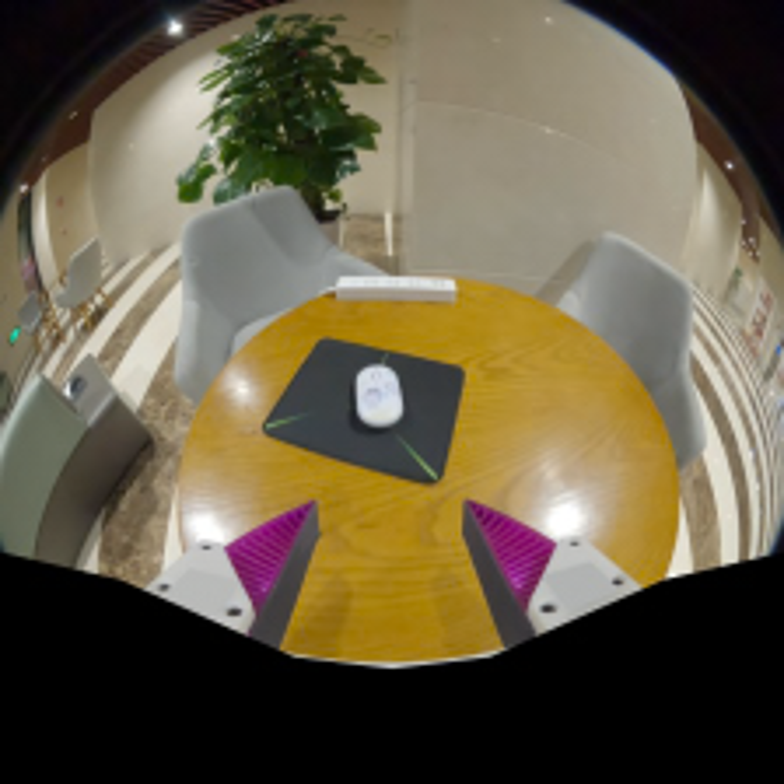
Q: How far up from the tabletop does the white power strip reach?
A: about 2.7 cm
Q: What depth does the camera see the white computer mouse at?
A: about 39.3 cm
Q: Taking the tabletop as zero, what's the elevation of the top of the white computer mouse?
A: about 2.4 cm
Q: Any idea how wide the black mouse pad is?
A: about 24.3 cm
